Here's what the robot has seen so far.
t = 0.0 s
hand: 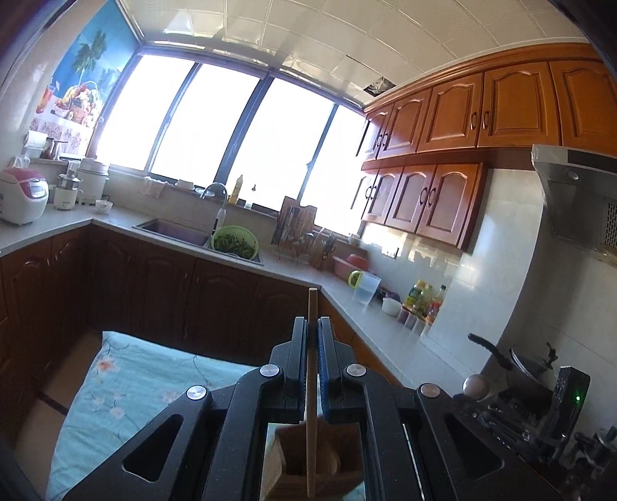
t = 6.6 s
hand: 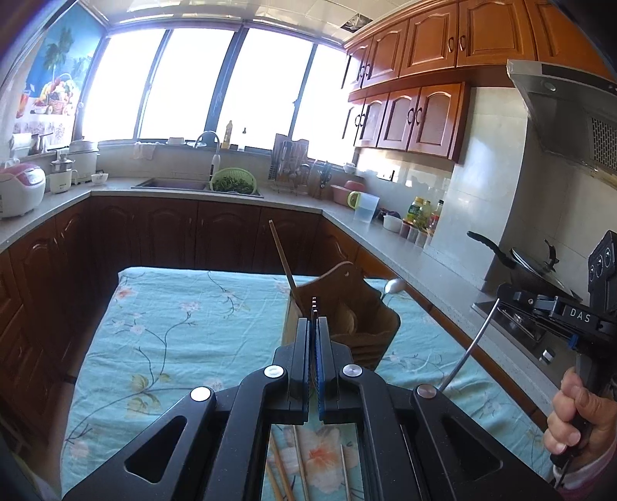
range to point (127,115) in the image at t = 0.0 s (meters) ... 1.36
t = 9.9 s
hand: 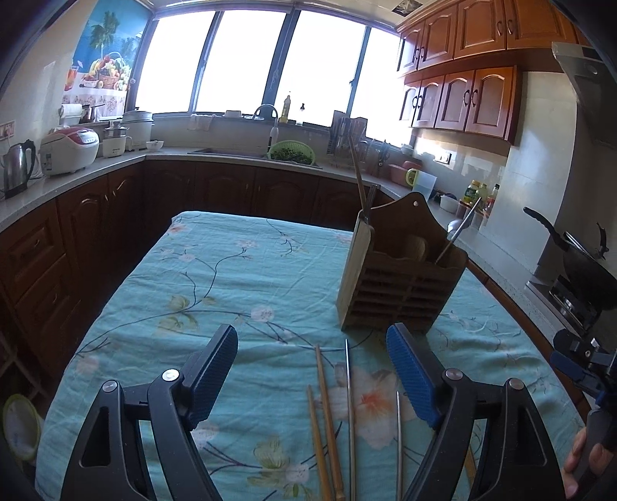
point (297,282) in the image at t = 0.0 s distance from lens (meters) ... 1.19
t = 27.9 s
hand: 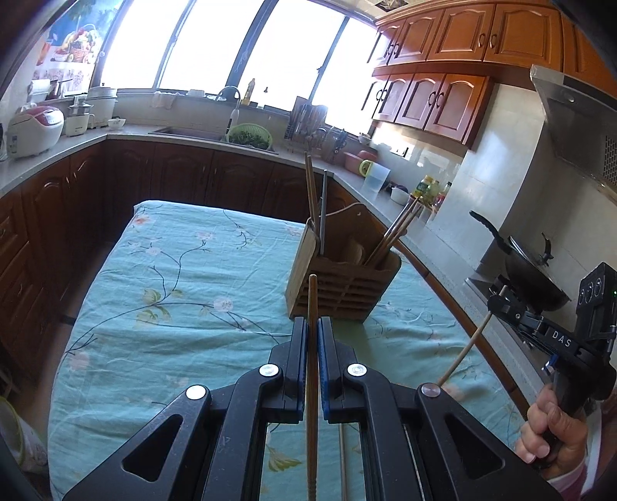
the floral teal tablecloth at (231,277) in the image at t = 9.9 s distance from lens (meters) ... 0.35
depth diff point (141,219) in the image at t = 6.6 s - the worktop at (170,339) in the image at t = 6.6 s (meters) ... 0.73
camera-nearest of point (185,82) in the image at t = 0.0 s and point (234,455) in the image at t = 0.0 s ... point (234,455) in the image at t = 0.0 s
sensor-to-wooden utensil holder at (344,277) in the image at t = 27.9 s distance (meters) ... 0.34
